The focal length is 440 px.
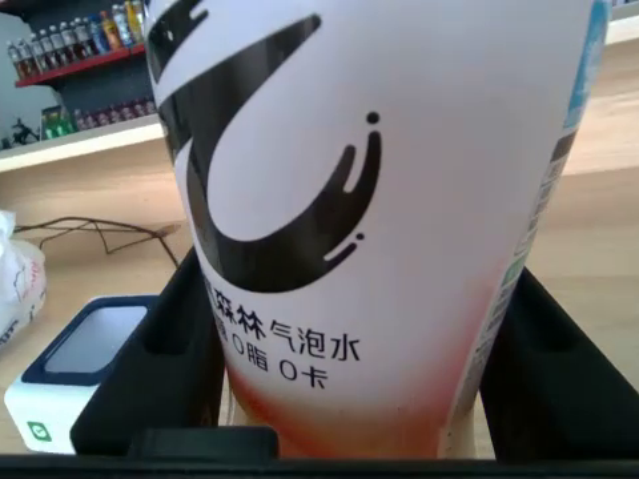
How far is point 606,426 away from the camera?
0.214 feet

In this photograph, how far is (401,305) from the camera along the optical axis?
0.211 ft

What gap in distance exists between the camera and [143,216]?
757 millimetres

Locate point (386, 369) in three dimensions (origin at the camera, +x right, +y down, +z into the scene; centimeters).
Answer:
(1.1, 2.1, 7.1)

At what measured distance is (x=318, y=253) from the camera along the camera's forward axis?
0.061 m

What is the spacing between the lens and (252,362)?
3.08 inches

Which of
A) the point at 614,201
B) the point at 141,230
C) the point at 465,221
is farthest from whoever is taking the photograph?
the point at 141,230

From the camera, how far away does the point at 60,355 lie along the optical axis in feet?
1.087

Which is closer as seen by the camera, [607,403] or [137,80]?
[607,403]

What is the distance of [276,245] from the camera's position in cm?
6.2

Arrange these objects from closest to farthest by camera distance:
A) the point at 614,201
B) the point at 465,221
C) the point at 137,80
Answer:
the point at 465,221 < the point at 614,201 < the point at 137,80

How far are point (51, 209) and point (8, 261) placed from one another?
35.6 cm

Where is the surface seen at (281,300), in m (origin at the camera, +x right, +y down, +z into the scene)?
(-0.006, 0.009, 0.067)

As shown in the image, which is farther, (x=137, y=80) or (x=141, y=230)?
(x=137, y=80)

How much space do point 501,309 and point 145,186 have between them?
0.730 meters

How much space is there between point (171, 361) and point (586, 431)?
67 millimetres

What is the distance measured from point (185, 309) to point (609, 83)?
1.755 feet

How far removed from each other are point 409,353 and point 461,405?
23 millimetres

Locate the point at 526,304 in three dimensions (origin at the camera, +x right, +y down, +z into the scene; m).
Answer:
(0.043, 0.013, 0.090)

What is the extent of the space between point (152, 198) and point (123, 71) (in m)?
1.757

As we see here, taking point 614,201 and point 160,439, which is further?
point 614,201

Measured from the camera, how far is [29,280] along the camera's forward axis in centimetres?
50.8

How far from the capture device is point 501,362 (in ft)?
0.281
